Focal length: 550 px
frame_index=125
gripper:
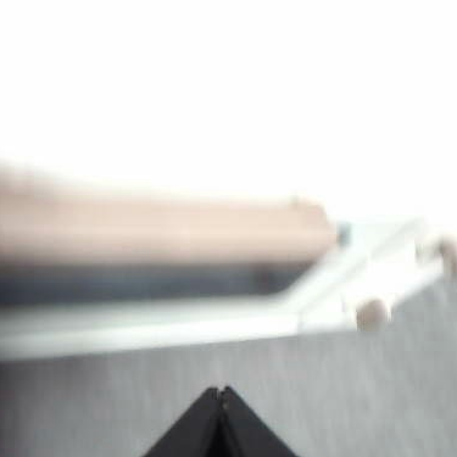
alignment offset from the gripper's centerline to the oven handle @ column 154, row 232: left 2.4 centimeters, up 2.2 centimeters
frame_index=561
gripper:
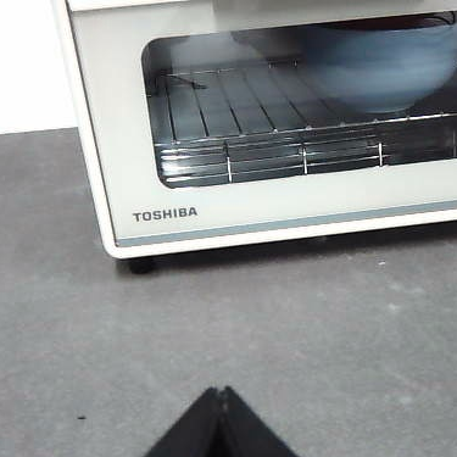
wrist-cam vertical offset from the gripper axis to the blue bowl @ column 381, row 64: up 8.3 centimeters
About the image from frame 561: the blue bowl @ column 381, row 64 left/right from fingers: right 9.3 centimeters
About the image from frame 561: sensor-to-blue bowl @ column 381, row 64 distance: 32.0 centimeters
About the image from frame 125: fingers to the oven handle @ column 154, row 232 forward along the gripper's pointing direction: 8.9 centimeters
